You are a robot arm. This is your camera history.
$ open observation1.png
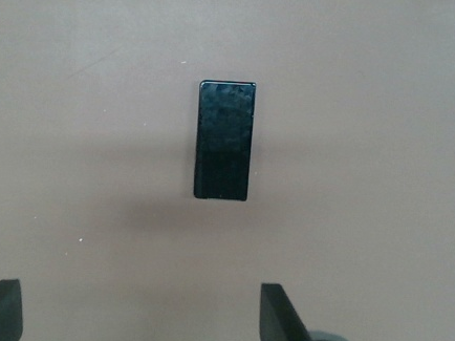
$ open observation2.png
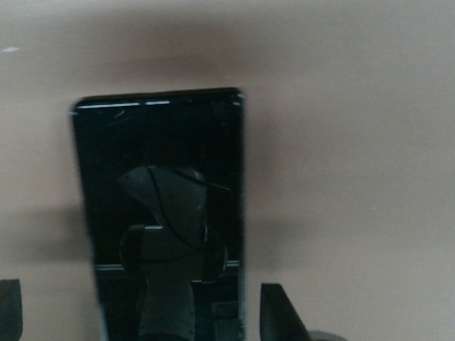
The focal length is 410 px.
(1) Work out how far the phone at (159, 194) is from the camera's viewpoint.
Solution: 174 mm
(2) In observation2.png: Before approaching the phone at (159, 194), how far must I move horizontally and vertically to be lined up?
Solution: Right 6 mm, up 37 mm
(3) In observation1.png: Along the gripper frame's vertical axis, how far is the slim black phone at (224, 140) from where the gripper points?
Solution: Up 22 mm
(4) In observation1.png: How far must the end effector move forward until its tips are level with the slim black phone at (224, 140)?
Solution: 375 mm
